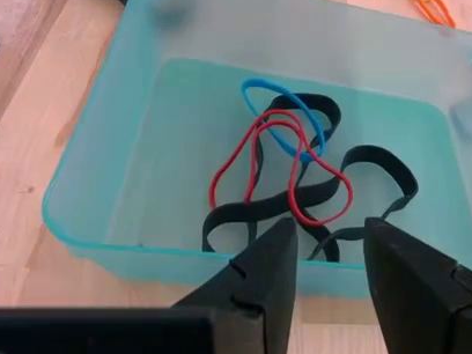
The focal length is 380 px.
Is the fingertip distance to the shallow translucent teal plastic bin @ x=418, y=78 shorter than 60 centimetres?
Yes
